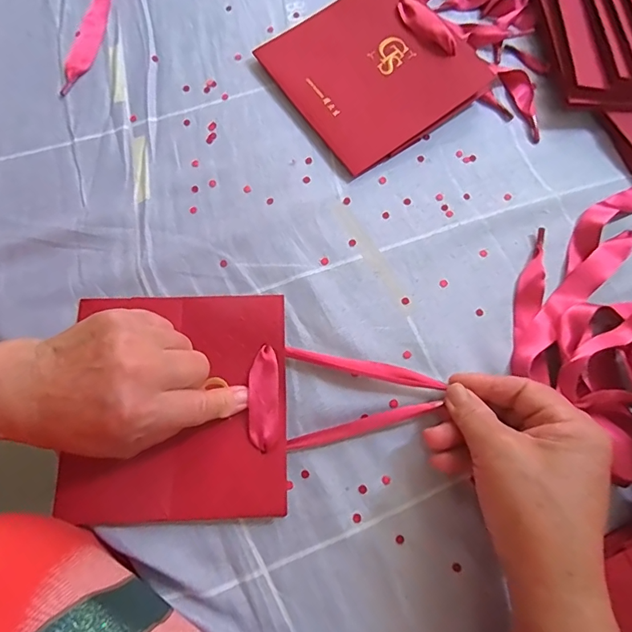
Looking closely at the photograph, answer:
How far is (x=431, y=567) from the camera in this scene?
0.900 feet

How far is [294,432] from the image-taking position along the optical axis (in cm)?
28.3

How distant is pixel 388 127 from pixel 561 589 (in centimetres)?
30.6

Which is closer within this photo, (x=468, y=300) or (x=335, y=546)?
(x=335, y=546)

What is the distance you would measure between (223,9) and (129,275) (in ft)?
0.841

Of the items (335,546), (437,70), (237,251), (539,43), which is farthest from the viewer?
(539,43)

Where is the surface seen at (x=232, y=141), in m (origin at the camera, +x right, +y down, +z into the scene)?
(-0.065, -0.137, 0.342)

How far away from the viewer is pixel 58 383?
0.756 ft

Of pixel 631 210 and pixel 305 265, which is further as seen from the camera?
pixel 631 210

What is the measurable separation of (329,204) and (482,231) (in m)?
0.117

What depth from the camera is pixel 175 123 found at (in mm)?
342

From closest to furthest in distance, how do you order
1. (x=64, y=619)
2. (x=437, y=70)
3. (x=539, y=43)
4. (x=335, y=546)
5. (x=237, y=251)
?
(x=64, y=619) < (x=335, y=546) < (x=237, y=251) < (x=437, y=70) < (x=539, y=43)

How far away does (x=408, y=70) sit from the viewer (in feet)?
1.153

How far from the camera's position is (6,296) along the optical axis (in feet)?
0.976

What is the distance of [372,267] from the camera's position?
0.321 meters

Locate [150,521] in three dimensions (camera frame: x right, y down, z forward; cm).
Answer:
(-9.8, 12.1, 26.5)

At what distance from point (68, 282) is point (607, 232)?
1.308 feet

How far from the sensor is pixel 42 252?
11.97 inches

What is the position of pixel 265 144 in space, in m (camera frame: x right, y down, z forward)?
(-0.040, -0.134, 0.342)

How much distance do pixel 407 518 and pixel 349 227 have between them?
199mm

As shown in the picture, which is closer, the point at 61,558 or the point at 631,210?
the point at 61,558

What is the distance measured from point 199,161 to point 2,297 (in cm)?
16.6

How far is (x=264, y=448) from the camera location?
276 mm
